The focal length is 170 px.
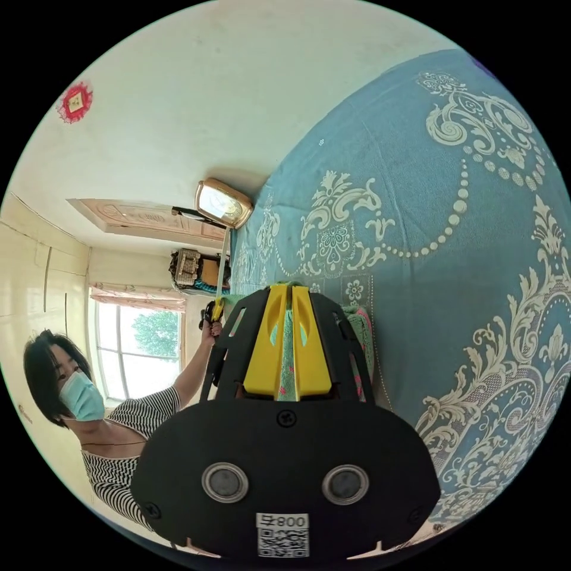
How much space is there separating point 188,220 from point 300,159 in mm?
1339

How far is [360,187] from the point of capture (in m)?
0.25

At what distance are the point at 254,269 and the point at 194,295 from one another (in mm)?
2418

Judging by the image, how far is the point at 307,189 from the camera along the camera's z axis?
0.39 meters

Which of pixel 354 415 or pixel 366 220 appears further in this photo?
pixel 366 220

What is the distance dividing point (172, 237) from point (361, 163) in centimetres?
210.8

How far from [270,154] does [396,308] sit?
2.260 ft

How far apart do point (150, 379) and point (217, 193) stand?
369.5cm

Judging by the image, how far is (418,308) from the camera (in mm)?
164

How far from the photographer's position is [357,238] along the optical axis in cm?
26.1

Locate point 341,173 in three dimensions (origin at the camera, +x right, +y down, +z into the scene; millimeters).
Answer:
(113, -245, 291)

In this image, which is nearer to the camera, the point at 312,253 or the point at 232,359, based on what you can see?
the point at 232,359

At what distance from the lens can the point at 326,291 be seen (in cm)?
31.6

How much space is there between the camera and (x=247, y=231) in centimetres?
86.8

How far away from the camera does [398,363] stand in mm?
174

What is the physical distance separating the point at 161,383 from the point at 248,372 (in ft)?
12.97

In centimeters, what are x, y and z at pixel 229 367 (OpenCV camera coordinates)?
(-2.5, 3.3, 6.4)

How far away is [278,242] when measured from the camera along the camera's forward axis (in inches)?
20.66

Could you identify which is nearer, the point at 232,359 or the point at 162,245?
the point at 232,359

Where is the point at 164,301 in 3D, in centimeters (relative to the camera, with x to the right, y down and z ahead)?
(-206.2, 19.1, 234.3)

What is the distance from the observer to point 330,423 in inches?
1.68

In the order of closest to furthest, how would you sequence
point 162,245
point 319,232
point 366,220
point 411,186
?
point 411,186, point 366,220, point 319,232, point 162,245

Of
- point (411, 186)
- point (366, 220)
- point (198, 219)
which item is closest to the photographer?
point (411, 186)
